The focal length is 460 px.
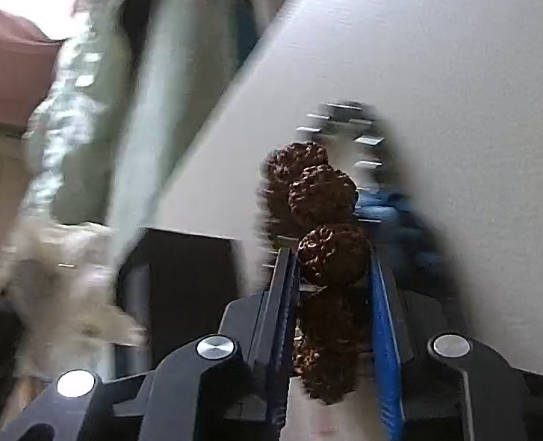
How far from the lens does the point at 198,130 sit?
1.832 ft

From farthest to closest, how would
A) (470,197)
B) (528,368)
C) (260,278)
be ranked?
(260,278), (470,197), (528,368)

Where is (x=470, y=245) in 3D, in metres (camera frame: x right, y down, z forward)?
(0.059, 0.009, 0.130)

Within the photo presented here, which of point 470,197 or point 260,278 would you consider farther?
point 260,278

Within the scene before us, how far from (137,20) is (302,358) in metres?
0.795

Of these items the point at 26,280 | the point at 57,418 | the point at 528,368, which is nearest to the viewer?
the point at 57,418

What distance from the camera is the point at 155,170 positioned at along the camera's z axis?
1.697 feet

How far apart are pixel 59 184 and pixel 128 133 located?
0.948 ft

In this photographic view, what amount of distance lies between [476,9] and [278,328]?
12.0 centimetres

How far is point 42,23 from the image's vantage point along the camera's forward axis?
175.4 centimetres

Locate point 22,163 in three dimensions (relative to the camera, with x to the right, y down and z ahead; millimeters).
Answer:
(-1499, -278, 2451)

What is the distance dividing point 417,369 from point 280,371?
0.083 feet

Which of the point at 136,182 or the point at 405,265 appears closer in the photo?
the point at 405,265

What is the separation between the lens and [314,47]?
22.6 centimetres

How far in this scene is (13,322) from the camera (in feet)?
0.517

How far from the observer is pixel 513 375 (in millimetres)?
69

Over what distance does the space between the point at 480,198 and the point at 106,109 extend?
0.761 metres

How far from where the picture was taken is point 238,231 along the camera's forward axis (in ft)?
0.929

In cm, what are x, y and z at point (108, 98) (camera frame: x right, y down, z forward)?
(-29.8, -20.8, 77.3)

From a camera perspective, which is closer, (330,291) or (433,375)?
(433,375)

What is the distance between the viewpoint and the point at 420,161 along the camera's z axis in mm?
154

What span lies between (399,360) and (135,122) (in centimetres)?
65.7

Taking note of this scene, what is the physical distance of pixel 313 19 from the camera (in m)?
0.231
